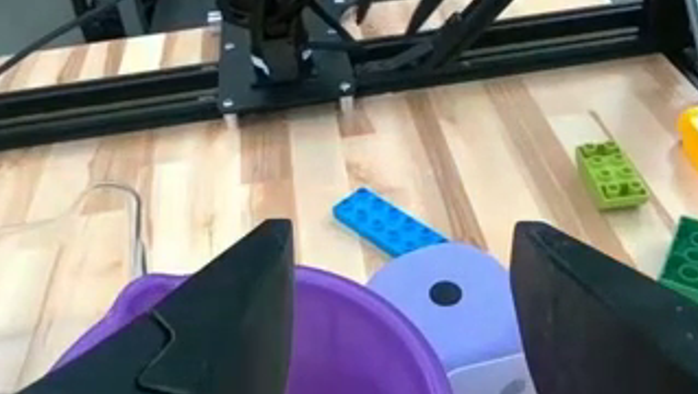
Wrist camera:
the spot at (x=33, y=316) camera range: 20 inches.
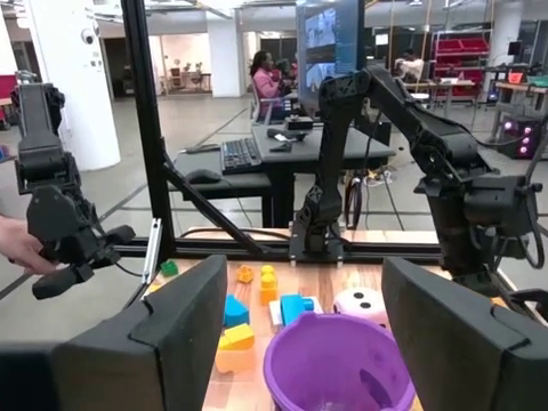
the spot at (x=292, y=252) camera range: 34 inches.
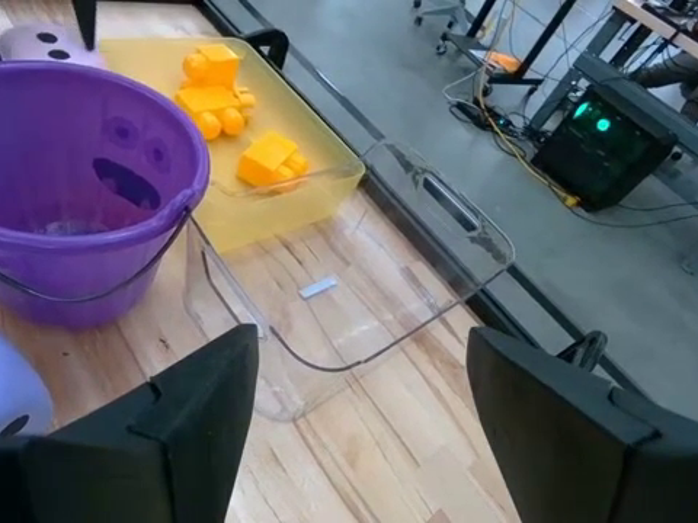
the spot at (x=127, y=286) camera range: 11 inches.
